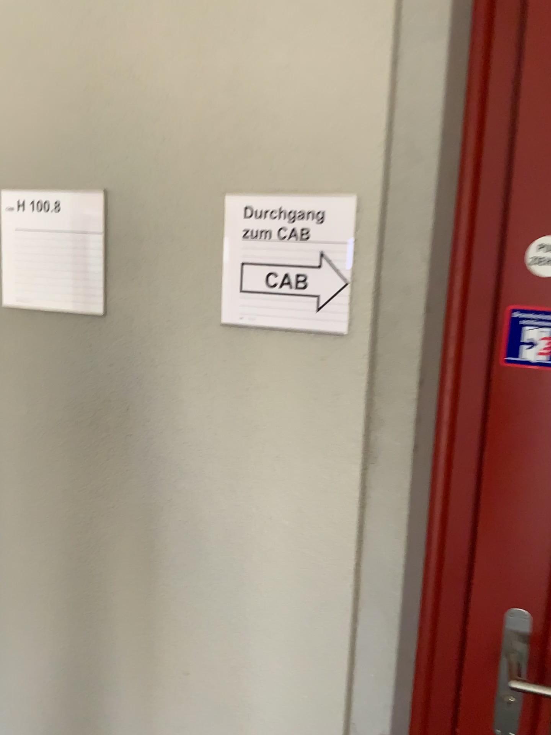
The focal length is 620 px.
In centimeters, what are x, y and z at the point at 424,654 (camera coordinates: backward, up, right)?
(-106, -51, 26)

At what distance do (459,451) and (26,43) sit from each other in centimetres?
101

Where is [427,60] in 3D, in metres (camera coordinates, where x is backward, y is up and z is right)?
(-0.83, 0.41, 0.21)

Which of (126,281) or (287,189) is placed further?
(126,281)

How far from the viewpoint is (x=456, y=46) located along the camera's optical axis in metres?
0.85

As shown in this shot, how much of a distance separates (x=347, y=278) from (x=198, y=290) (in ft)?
0.83

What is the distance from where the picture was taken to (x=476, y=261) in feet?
3.12

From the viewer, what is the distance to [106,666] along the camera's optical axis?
117cm

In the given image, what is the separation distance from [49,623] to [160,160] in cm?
90

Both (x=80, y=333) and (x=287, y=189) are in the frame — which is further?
(x=80, y=333)

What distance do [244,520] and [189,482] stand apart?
11 centimetres

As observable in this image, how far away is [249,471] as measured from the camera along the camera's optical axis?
1.03 m

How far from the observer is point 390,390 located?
0.90 metres

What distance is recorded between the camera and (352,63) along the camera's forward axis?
899mm

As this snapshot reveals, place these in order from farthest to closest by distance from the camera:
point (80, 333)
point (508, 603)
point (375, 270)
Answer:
point (80, 333) → point (508, 603) → point (375, 270)

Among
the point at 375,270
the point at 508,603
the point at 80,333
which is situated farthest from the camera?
the point at 80,333

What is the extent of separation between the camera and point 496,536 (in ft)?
3.20

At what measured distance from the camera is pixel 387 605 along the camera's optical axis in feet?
3.08

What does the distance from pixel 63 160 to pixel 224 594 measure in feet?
2.64

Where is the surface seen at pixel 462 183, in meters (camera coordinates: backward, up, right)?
(-0.95, 0.27, 0.29)

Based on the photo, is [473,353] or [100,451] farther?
[100,451]

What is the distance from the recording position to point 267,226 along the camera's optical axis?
3.18ft

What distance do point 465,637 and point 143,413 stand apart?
25.9 inches
